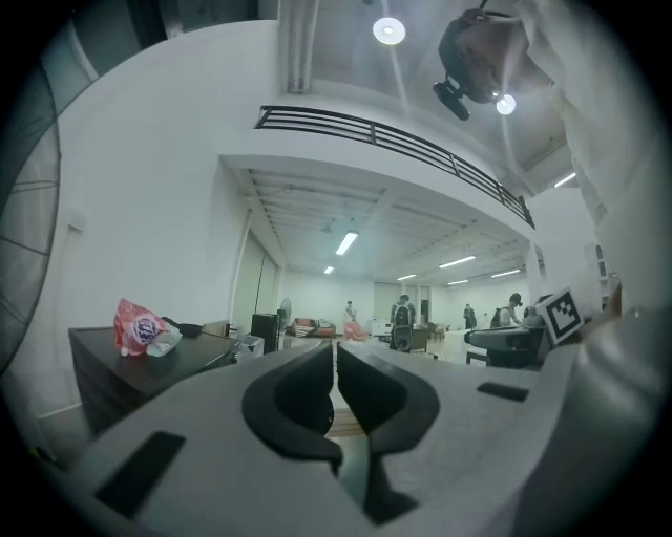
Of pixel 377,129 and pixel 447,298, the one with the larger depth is pixel 447,298.
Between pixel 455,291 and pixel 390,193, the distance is 23.0 feet.
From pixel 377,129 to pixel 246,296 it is 12.9 feet.
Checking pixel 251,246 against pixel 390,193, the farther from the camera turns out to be pixel 251,246.
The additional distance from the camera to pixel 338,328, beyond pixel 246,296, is 11.1 feet.
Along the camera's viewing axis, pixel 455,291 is 20.7 feet out.
